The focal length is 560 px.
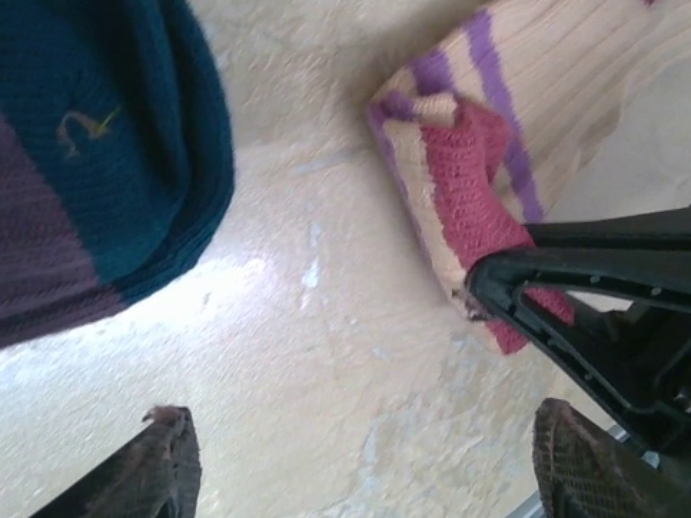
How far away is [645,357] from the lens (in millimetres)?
167

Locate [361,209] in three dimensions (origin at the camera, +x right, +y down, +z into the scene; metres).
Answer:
(0.005, -0.014, 0.159)

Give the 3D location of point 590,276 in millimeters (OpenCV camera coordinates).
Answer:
(69, 5, 155)

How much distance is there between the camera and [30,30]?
0.085 m

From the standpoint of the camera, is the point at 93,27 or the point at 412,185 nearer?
the point at 93,27

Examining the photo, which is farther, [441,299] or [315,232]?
[441,299]

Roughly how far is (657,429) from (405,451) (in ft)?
0.288

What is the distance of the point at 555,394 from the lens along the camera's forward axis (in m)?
0.280

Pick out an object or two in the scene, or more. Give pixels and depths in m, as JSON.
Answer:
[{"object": "purple sock", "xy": [32, 143], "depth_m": 0.090}]

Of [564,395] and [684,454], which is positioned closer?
[684,454]

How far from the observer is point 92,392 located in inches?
5.03

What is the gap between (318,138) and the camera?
14.2 centimetres

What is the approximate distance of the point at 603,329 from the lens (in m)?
0.179

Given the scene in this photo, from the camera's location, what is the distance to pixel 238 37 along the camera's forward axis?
0.395 ft

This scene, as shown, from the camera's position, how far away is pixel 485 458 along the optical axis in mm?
256

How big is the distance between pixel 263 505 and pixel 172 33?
141mm

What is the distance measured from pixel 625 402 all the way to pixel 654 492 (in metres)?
0.111

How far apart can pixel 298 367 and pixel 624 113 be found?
17.6cm
